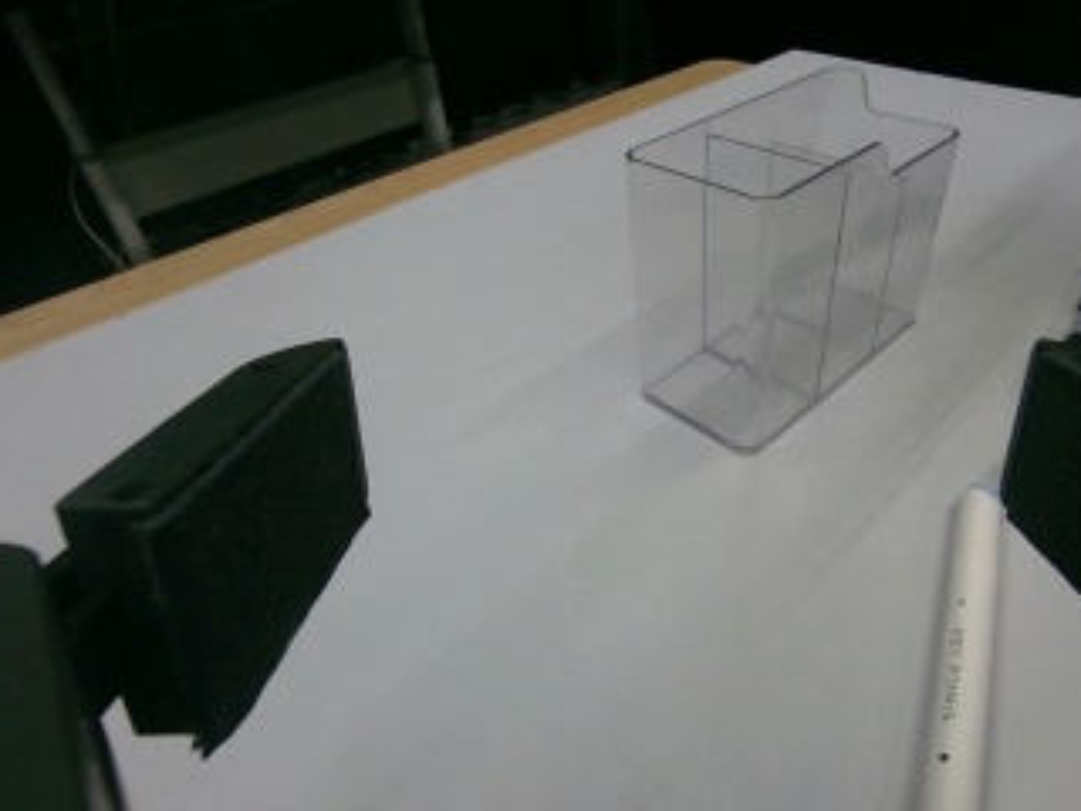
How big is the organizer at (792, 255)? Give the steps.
Actual size ~ 15.6 cm
Opposite edges: (722, 441), (811, 76)
Size in pixels = sqrt((811 - 722)**2 + (441 - 76)**2) = 376 px
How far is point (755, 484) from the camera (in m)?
0.265
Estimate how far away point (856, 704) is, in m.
0.199
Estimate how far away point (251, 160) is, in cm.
163.7
